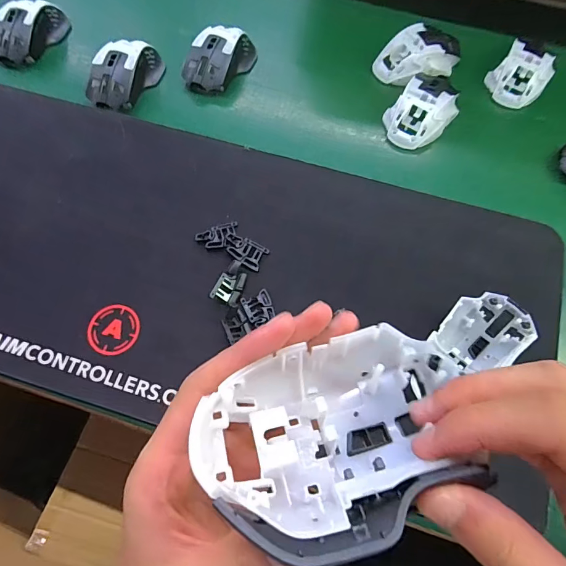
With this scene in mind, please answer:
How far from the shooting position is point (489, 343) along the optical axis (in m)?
0.352

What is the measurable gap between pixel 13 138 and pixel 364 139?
40.1 cm

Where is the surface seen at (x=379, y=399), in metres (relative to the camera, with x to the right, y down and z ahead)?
(0.044, 0.054, 0.180)

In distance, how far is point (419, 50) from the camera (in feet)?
1.589

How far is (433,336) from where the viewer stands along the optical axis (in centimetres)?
34.1

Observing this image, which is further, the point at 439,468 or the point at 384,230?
the point at 384,230

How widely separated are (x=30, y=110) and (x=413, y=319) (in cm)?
48.6

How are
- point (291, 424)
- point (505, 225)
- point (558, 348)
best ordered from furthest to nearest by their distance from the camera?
point (505, 225), point (558, 348), point (291, 424)

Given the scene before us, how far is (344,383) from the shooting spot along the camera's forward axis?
184 millimetres

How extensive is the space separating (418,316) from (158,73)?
43.2 centimetres

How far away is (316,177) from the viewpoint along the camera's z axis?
443 mm

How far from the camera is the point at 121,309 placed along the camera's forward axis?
1.236 feet

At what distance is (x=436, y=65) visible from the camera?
19.35 inches

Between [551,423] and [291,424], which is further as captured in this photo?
[291,424]

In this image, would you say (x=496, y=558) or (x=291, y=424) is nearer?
(x=496, y=558)

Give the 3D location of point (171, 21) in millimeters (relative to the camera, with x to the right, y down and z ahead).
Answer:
(-283, -663, 994)

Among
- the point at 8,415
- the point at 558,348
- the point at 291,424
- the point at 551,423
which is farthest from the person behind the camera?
the point at 8,415

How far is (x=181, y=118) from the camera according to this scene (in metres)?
0.471

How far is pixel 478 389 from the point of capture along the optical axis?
149mm

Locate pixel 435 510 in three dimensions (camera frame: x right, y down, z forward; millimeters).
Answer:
(52, 78, 134)

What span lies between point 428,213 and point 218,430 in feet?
1.151

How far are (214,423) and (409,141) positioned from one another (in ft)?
1.353

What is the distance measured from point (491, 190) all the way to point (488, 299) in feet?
0.513
